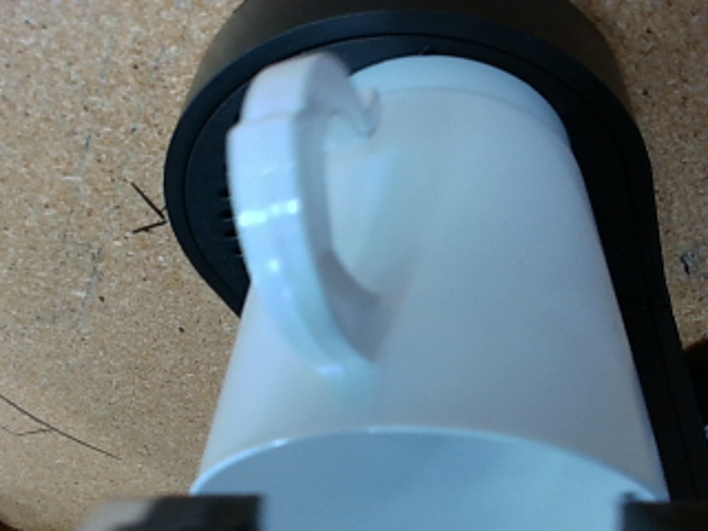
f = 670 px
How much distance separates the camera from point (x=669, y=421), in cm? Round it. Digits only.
17
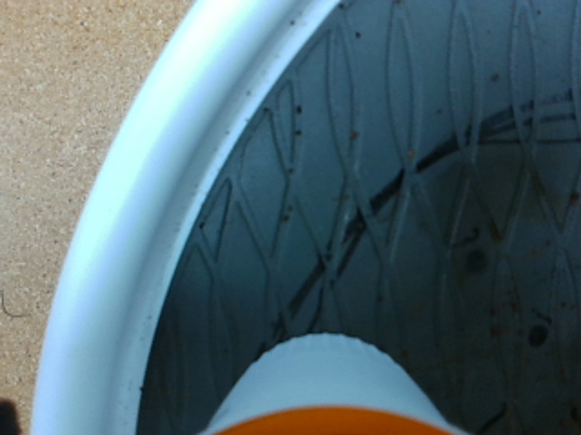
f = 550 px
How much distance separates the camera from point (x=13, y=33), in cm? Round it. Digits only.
27
